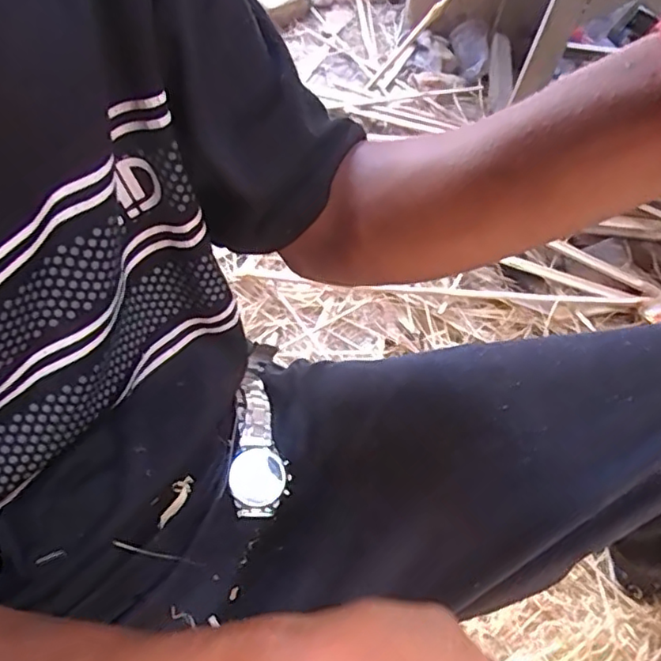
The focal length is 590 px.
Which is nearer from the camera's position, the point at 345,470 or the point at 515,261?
the point at 345,470

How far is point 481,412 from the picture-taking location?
1.181 ft

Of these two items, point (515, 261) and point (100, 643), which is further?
point (515, 261)

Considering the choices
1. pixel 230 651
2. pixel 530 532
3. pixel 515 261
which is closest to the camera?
pixel 230 651

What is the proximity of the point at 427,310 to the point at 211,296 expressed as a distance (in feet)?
2.066

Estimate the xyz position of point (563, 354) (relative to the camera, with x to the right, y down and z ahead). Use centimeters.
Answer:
(14.4, 1.5, 36.5)

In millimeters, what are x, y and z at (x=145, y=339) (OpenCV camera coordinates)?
(-108, 5, 348)

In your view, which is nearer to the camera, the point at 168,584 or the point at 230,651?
the point at 230,651

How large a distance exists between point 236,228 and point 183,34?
0.098 meters

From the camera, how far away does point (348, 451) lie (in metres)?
0.375

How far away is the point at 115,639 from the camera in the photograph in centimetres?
22.6

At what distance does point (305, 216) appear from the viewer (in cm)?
30.8

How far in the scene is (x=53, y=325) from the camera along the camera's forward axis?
0.279 meters

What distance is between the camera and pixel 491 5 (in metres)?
1.425

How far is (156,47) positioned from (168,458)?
0.715 feet

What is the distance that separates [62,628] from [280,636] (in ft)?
0.299

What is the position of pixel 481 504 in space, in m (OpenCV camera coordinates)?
(0.086, 0.099, 0.336)

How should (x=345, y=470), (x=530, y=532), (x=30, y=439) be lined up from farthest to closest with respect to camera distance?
(x=345, y=470) → (x=530, y=532) → (x=30, y=439)

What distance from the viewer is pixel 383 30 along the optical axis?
1505 millimetres

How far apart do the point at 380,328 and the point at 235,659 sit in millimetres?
712

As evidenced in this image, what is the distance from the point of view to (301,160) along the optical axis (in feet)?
1.002

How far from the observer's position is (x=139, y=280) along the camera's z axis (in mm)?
331

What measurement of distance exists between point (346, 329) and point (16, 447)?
2.083 feet
